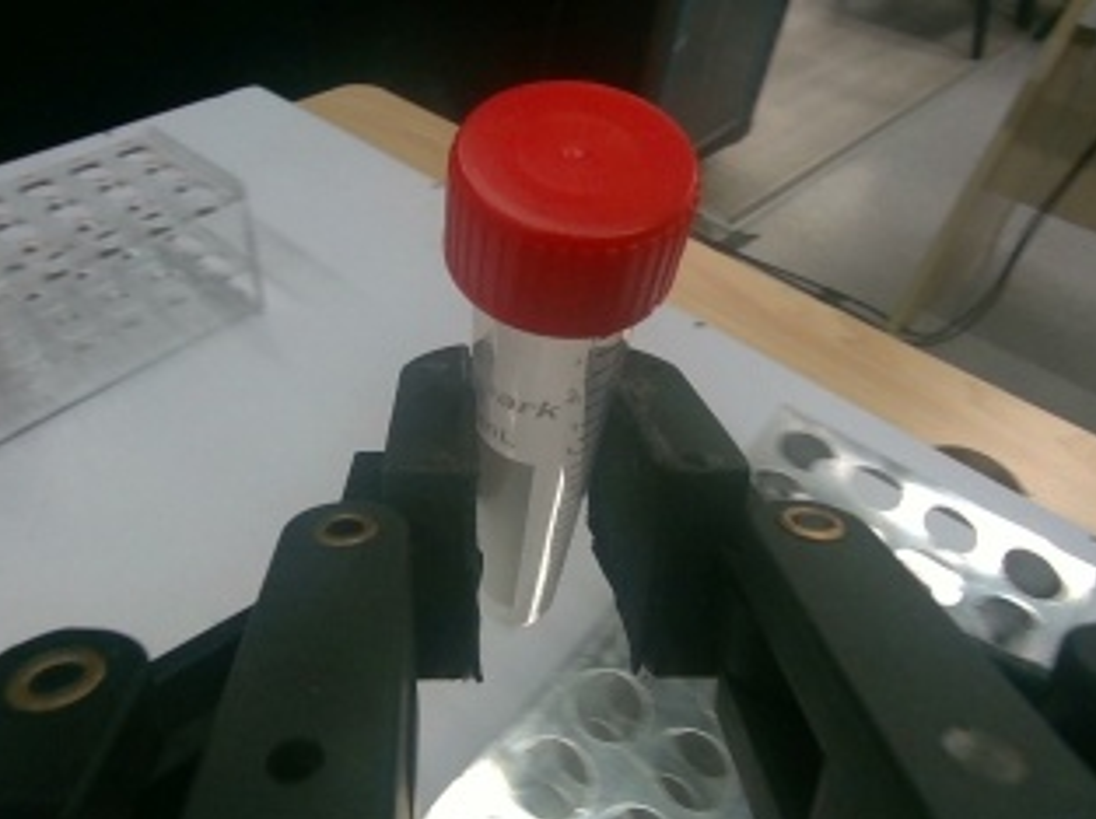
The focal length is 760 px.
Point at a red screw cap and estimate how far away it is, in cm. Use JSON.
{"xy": [576, 187], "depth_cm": 5.2}
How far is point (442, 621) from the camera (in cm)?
8.0
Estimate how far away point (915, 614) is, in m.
0.062
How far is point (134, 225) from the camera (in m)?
0.326
